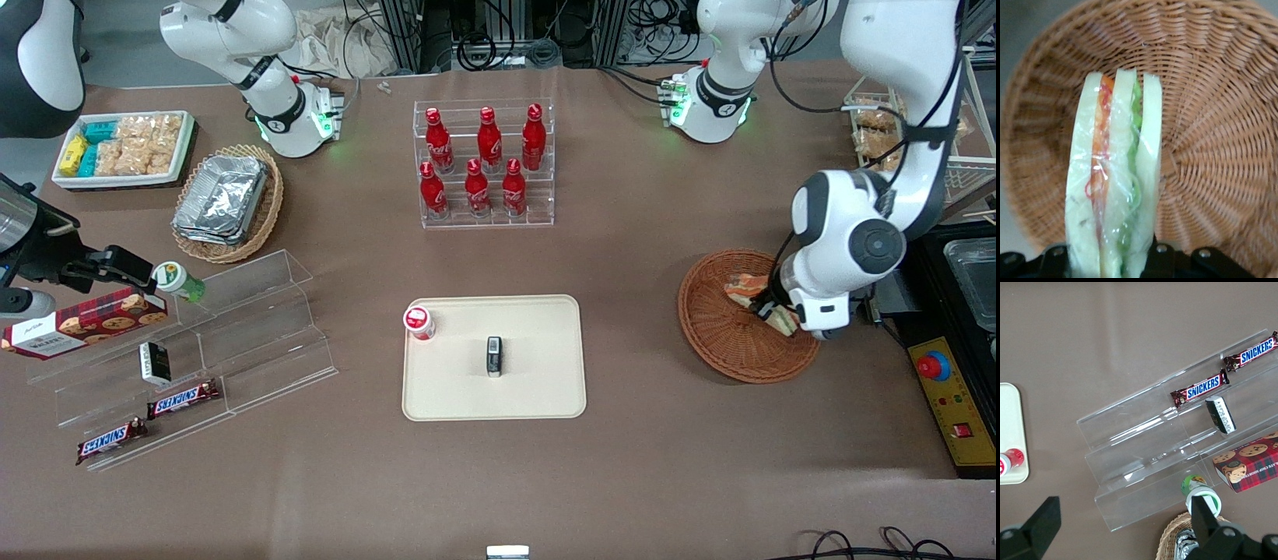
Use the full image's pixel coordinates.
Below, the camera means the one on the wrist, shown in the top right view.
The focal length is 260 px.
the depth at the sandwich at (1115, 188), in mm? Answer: 113 millimetres
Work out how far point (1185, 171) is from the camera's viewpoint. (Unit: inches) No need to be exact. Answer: 10 inches
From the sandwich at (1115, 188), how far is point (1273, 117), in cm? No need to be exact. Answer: 17 centimetres
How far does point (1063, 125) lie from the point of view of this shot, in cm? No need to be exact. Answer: 27 centimetres
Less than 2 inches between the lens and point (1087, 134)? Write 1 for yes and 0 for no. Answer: 0
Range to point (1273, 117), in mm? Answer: 222 millimetres
